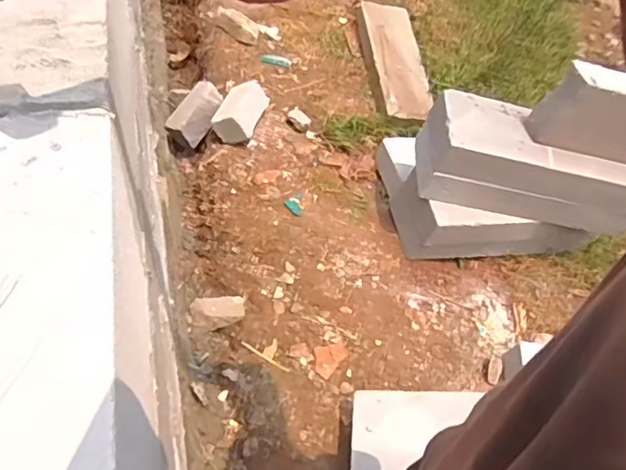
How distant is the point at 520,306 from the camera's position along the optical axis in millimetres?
1570

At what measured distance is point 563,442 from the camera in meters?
0.285

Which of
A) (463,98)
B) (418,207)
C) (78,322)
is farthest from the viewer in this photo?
(418,207)

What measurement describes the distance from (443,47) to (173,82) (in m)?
1.032

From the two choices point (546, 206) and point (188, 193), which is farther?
point (188, 193)

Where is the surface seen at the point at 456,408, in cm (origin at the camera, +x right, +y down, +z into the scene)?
(31.4, 37.9, 122.1)

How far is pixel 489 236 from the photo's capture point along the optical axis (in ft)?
5.027

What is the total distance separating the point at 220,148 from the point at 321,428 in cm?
87.5

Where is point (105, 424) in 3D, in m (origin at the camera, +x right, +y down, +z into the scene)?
(-0.092, 0.084, 0.249)

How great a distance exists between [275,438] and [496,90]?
4.670 feet

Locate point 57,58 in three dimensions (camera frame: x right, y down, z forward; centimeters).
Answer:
(-19.7, -13.6, 43.0)

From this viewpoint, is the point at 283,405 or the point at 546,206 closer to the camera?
the point at 283,405

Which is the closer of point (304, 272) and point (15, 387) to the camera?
point (15, 387)

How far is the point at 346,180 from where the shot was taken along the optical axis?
170.3 cm

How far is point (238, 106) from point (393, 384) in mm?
953

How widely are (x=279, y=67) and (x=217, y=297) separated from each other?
3.052ft

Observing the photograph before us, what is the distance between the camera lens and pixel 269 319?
1.425 metres

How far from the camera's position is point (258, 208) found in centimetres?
155.6

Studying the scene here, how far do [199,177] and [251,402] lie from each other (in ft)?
2.261

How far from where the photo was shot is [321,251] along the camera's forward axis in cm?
150.4

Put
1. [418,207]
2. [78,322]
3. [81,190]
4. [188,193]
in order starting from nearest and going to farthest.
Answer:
[78,322], [81,190], [418,207], [188,193]

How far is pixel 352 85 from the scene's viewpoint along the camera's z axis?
198.1 centimetres

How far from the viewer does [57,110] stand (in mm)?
390
